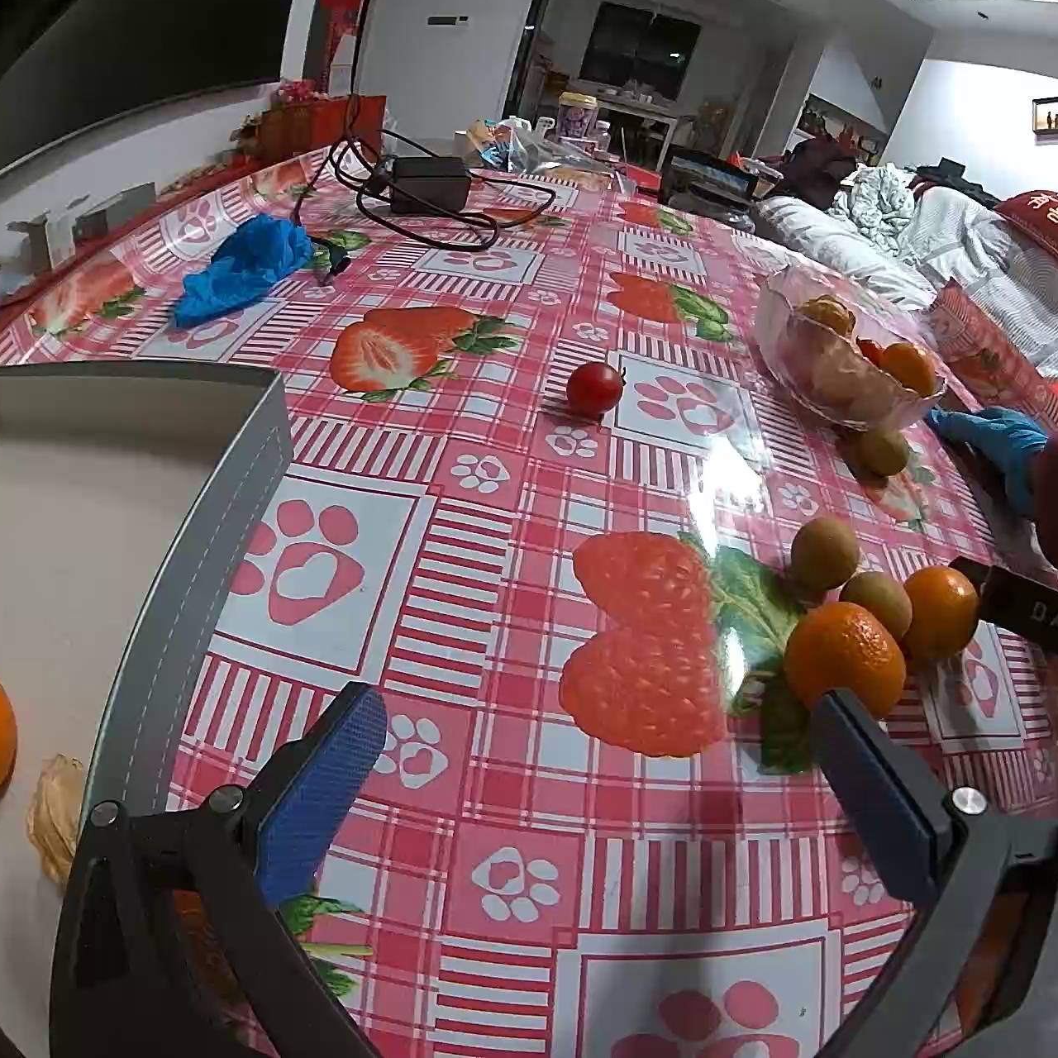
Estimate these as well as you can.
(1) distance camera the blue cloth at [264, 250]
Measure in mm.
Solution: 207 mm
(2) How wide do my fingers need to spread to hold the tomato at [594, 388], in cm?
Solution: 2.2 cm
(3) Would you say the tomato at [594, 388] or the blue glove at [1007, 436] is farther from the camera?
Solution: the blue glove
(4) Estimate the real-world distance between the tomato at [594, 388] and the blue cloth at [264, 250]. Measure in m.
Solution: 0.220 m
